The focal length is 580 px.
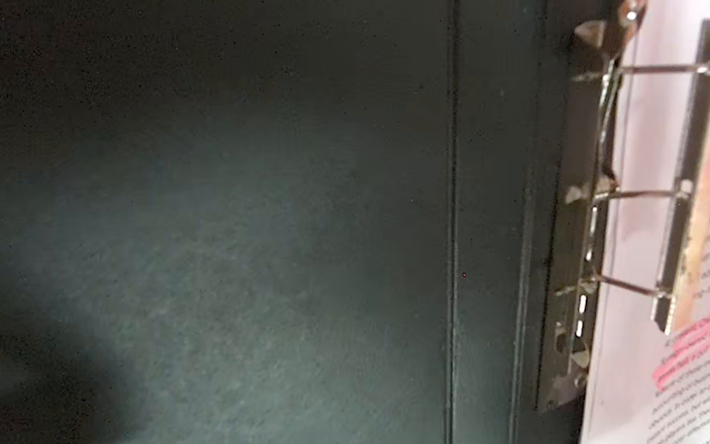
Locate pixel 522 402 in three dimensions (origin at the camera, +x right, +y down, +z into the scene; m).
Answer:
(0.049, 0.048, 0.156)

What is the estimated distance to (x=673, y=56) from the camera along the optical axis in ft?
0.436

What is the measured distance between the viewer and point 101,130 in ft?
0.310

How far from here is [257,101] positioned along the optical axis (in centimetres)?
10.1

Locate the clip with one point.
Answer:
(695,166)

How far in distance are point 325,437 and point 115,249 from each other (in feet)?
0.202

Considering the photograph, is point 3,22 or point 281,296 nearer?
point 3,22

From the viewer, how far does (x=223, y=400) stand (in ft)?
0.391

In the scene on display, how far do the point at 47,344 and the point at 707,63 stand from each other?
13.4cm

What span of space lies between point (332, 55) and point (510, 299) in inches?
2.86

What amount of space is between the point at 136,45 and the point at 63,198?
0.081 feet

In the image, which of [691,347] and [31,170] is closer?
[31,170]

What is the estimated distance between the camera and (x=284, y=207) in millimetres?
110

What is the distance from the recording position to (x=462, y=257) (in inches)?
5.10

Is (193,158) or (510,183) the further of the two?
(510,183)

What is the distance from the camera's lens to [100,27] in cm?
9.0

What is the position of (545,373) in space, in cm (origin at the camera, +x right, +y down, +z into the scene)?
(5.5, 4.0, 15.6)

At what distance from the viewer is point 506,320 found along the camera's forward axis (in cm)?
14.2
